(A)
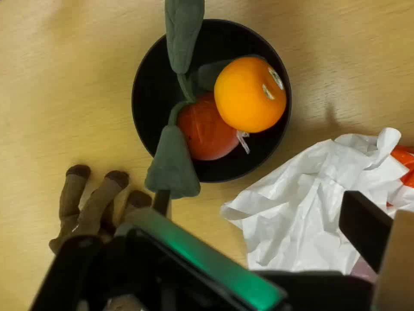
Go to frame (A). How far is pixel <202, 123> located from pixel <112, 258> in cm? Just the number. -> 25
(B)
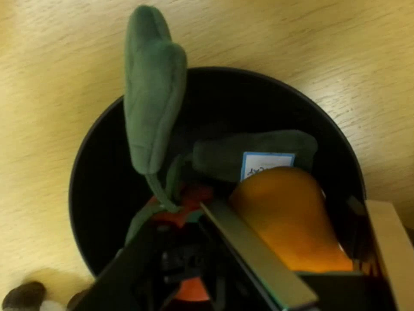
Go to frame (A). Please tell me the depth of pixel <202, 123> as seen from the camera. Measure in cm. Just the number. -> 35
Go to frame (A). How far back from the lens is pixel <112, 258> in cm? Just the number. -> 11
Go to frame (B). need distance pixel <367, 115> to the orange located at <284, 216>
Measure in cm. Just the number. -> 13
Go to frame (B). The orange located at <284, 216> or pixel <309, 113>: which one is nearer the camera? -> orange located at <284, 216>
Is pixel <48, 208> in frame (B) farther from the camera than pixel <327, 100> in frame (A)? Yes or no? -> no
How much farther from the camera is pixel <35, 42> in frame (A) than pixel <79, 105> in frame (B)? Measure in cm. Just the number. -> 18
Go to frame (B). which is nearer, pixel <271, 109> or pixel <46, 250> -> pixel <271, 109>
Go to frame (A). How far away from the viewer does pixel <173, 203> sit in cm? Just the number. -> 44
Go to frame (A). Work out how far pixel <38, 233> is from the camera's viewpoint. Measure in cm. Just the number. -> 50
